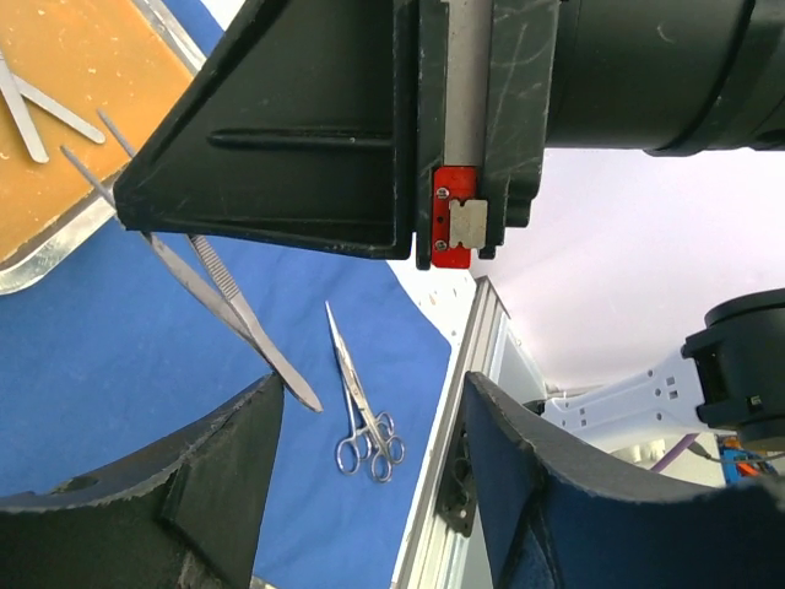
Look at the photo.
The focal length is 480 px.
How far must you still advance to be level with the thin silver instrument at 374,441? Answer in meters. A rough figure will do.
Still 0.12 m.
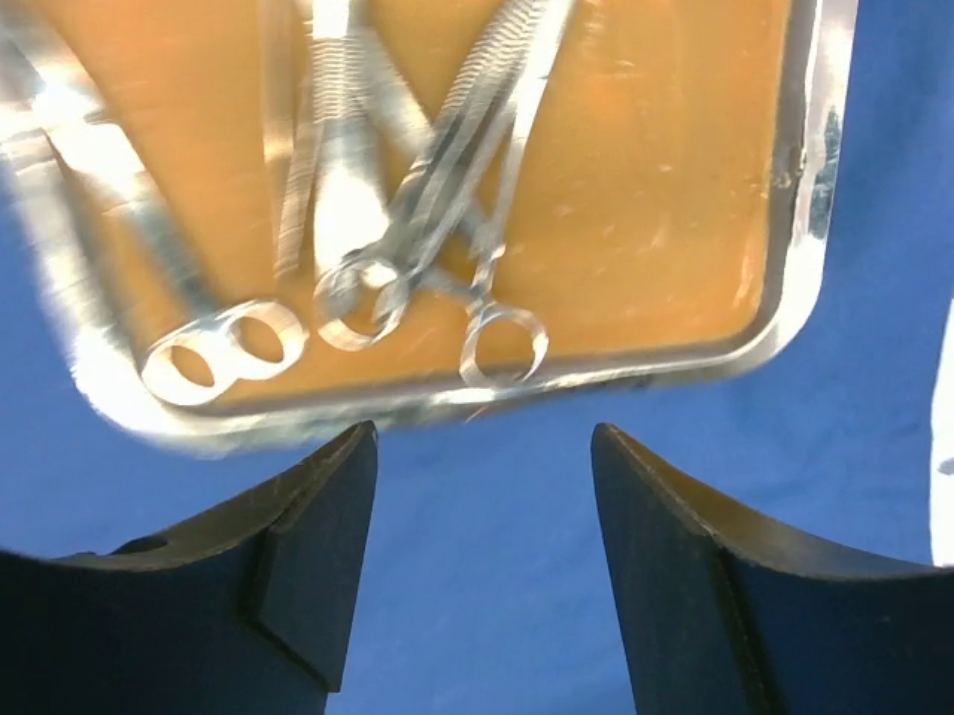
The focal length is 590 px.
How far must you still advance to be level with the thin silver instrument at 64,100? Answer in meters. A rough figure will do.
Still 0.09 m.
